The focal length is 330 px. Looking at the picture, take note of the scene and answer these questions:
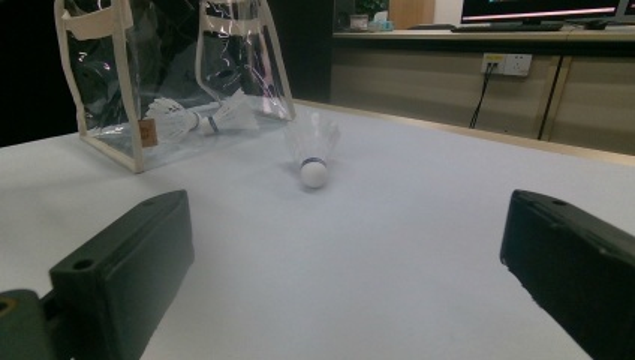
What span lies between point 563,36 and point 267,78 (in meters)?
1.059

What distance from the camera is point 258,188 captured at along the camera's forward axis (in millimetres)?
321

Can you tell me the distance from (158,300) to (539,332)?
0.185 meters

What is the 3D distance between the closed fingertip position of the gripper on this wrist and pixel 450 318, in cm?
11.3

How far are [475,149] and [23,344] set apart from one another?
42.2 centimetres

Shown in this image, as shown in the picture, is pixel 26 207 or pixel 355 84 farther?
pixel 355 84

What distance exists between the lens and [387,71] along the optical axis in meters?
1.512

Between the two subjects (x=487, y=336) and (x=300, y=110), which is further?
(x=300, y=110)

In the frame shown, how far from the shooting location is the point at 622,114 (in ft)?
3.330

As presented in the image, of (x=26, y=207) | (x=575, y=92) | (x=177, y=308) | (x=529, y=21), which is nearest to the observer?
(x=177, y=308)

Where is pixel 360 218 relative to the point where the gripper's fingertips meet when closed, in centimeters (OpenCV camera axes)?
(2.7, 2.5, 15.5)

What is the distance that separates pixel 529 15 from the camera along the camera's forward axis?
4.167 feet

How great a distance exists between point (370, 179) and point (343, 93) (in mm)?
1472

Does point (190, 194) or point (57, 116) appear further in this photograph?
point (57, 116)

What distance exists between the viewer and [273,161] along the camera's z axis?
0.380m

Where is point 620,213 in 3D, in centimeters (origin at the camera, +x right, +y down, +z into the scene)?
(24.4, 2.7, 26.0)

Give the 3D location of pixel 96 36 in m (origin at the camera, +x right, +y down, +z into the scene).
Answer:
(-0.241, -0.156, 0.353)

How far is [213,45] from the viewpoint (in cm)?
40.8

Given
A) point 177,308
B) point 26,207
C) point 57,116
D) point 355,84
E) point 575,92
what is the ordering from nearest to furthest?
point 177,308 < point 26,207 < point 57,116 < point 575,92 < point 355,84

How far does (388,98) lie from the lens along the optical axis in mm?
1556

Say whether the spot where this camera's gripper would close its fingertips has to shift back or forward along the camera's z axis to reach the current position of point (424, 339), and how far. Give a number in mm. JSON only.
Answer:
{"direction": "forward", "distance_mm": 52}

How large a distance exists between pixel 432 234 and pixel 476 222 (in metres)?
0.042

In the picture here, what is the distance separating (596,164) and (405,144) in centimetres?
20.1

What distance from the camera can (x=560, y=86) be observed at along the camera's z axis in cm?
109.5

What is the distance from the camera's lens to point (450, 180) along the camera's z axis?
0.321 meters

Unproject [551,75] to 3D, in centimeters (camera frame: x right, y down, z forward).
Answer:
(80.1, -35.3, 110.1)

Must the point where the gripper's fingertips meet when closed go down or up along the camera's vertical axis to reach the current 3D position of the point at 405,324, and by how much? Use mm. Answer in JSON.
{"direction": "down", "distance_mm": 71}
